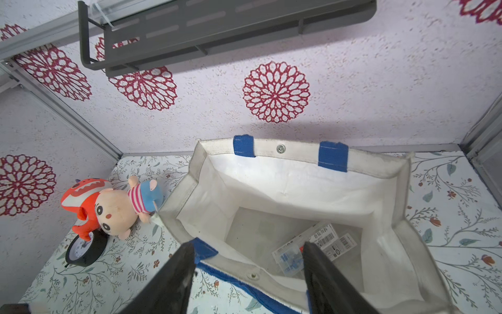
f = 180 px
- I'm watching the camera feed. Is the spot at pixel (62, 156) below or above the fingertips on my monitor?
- above
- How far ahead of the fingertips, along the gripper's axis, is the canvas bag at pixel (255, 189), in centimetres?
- 21.5 cm
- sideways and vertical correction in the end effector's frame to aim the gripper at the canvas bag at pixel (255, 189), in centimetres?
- 1.0 cm right, 12.2 cm down
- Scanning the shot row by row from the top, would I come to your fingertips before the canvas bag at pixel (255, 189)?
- no
